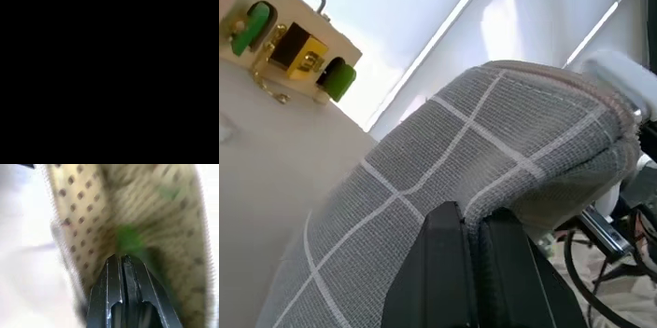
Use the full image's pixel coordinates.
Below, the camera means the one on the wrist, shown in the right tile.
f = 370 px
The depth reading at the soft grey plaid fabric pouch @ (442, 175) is 12 centimeters.
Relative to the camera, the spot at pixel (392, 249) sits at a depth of 11 centimeters.
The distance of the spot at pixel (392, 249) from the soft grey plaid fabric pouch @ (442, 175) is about 3 centimeters.
